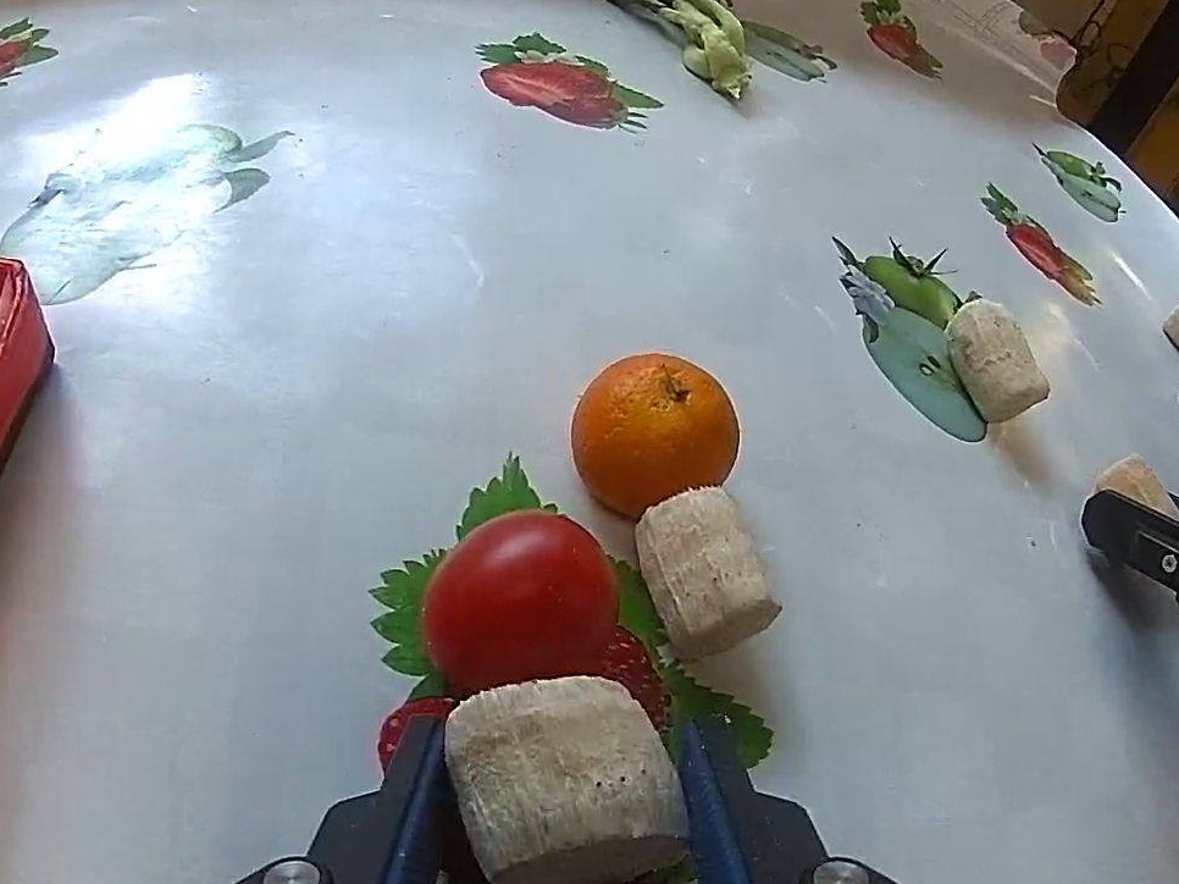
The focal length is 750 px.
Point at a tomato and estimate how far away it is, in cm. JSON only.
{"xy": [516, 603], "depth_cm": 11.9}
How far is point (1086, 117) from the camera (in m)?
1.021
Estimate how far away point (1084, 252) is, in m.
0.347
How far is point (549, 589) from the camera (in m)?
0.120
